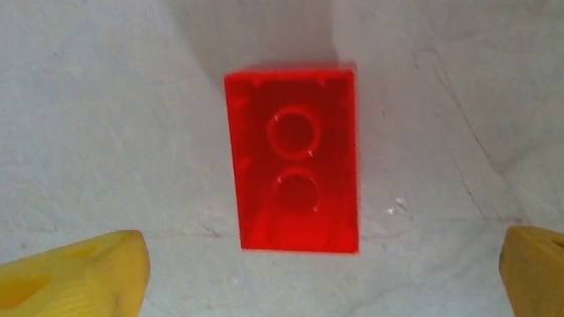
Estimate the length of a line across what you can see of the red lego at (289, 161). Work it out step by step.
Real size ≈ 3.1 cm
Opposite edges: (233, 163), (355, 159)
Size in the image = √((355 − 233)² + (163 − 159)²) = 122 px
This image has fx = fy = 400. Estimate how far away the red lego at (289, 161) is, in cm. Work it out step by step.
Depth = focal length × real size / size in the image = 400 × 3.1 / 122 = 10.2 cm
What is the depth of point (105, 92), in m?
0.128
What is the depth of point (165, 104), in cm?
12.6
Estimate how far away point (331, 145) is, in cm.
9.9
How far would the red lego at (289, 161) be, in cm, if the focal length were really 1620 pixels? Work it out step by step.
Depth = focal length × real size / size in the image = 1620 × 3.1 / 122 = 41.2 cm
